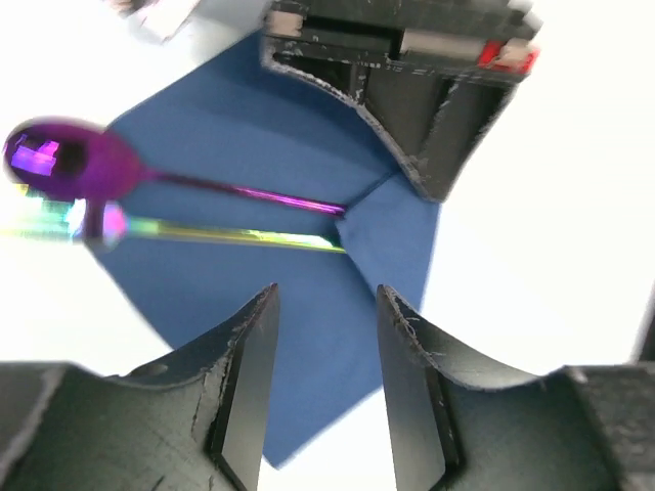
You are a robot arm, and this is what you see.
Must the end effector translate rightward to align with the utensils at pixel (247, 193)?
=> No
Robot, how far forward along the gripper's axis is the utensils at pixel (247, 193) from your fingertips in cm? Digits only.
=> 7.3
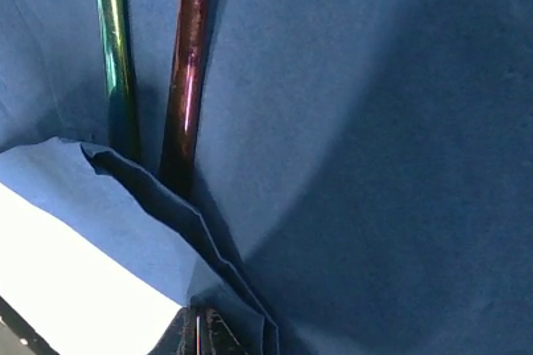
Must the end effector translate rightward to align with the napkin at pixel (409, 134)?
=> Yes
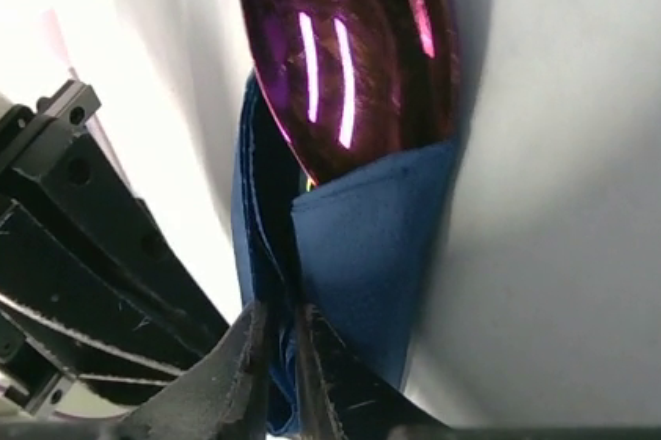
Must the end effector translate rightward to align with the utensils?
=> Yes
